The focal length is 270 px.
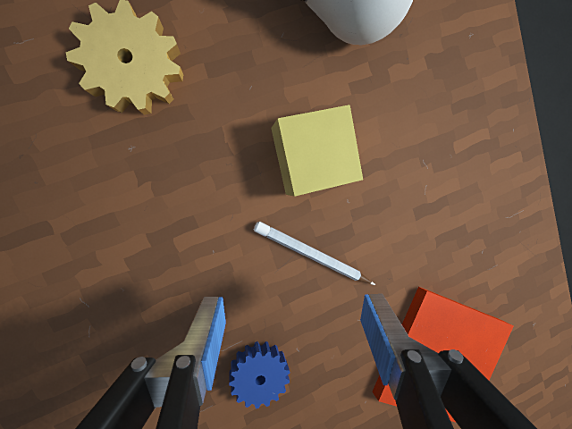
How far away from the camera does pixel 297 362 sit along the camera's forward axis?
189 millimetres

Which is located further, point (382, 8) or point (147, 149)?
point (147, 149)

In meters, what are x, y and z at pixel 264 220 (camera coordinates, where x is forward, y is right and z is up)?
(0.173, -0.014, -0.004)

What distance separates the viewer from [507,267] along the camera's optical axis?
217mm

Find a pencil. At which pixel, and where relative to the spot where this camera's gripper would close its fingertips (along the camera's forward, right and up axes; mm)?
(309, 252), offset (45, 12, 21)

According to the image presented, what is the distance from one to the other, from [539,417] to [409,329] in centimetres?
17.8

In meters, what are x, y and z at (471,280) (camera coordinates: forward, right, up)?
(0.211, 0.146, -0.052)

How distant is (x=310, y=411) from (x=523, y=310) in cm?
19.3

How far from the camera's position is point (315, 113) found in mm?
147

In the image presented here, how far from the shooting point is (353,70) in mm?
174

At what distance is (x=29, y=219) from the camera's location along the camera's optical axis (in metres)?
0.148

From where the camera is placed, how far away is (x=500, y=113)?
20.0cm

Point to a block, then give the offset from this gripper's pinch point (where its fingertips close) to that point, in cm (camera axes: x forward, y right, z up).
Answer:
[316, 150], offset (2.0, 1.3, 8.1)

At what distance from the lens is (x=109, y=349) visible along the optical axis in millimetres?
163

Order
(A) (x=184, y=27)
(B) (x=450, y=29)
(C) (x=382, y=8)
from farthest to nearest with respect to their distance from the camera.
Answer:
(B) (x=450, y=29) > (A) (x=184, y=27) > (C) (x=382, y=8)

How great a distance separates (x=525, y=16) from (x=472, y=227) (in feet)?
4.000

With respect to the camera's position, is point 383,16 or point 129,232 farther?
point 129,232

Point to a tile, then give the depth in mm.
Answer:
(451,332), 201 mm

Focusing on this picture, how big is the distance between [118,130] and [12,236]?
0.265 ft

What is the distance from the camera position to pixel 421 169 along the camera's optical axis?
0.629 ft

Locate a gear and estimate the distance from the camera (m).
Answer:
(255, 366), 0.171 m
